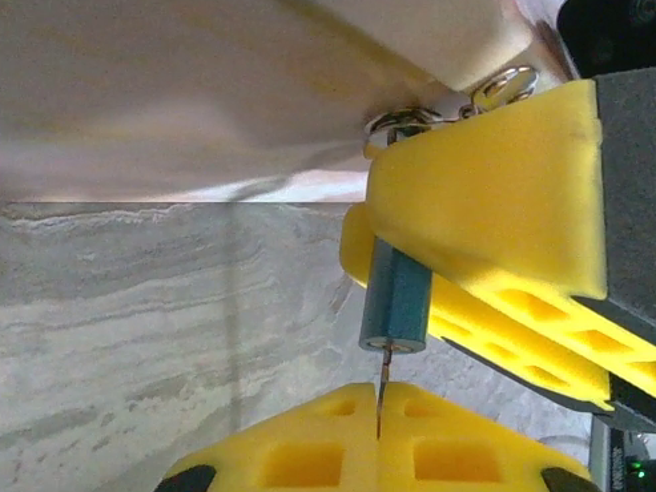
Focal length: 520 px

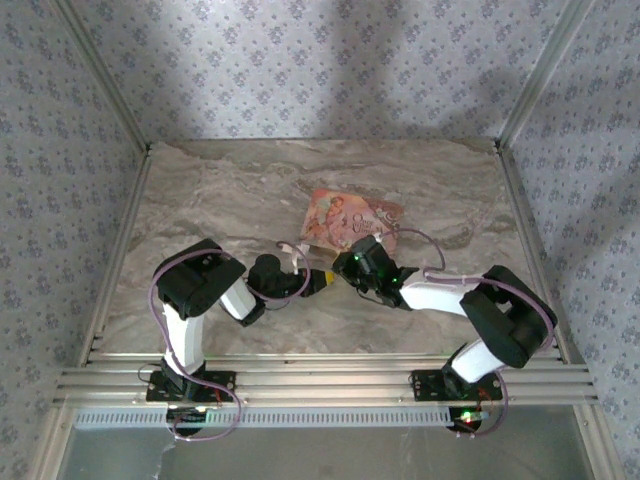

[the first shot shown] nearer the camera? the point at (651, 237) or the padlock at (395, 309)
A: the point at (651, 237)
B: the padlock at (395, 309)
A

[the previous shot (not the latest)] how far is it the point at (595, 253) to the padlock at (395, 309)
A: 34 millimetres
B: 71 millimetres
A

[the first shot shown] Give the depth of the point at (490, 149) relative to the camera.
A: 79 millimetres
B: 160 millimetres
A

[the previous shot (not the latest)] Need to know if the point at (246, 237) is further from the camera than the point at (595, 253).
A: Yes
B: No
A

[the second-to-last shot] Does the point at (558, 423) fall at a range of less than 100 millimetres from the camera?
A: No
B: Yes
A

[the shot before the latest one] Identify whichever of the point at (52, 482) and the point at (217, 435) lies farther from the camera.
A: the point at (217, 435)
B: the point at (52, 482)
A

